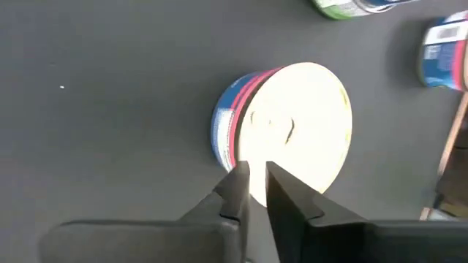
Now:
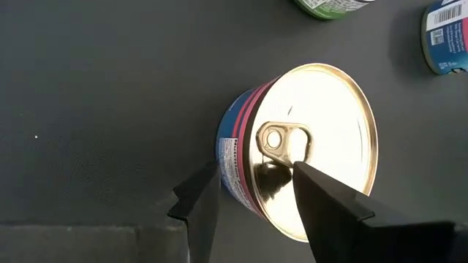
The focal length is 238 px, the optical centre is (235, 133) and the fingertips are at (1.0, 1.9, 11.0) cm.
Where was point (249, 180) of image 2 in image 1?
[236, 151]
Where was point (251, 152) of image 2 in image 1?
[242, 129]
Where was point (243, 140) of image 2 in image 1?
[237, 119]
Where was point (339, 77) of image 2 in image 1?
[332, 80]
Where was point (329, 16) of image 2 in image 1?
[337, 17]
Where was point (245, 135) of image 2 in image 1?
[240, 115]
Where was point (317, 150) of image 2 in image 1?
[297, 136]
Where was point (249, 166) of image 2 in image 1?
[239, 140]
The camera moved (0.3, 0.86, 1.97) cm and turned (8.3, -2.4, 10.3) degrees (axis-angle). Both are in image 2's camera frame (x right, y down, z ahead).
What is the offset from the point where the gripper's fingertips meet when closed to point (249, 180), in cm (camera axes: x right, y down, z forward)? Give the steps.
In image 1: (236, 151)
Lens distortion: small
Corrected for the turn = (236, 151) rotated by (-8.3, 2.4, -10.3) degrees = (252, 185)
Shift in y = 185 − 180 = 5 px, too small to triangulate
Depth ≈ 9.8 cm
Right of the camera = (x − centre x) × depth / focal length = (249 − 235) × 9.8 / 238 = 0.6 cm
Down from the camera = (y − centre y) × depth / focal length = (180 − 133) × 9.8 / 238 = 1.9 cm
Offset = (right, down, depth) − fingertips = (0.6, 1.9, 9.8) − (1.0, 1.9, 11.0) = (-0.4, 0.0, -1.2) cm
Between the fingers? yes
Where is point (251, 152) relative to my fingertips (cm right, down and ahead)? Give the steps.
In image 1: (242, 129)
Lens distortion: small
Corrected for the turn = (242, 129) rotated by (-8.3, 2.4, -10.3) degrees = (254, 161)
Shift in y = 161 − 152 = 9 px, too small to triangulate
Depth ≈ 9.7 cm
Right of the camera = (x − centre x) × depth / focal length = (251 − 235) × 9.7 / 238 = 0.7 cm
Down from the camera = (y − centre y) × depth / focal length = (152 − 133) × 9.7 / 238 = 0.8 cm
Offset = (right, down, depth) − fingertips = (0.7, 0.8, 9.7) − (1.0, 1.9, 11.0) = (-0.3, -1.1, -1.3) cm
Between the fingers? maybe
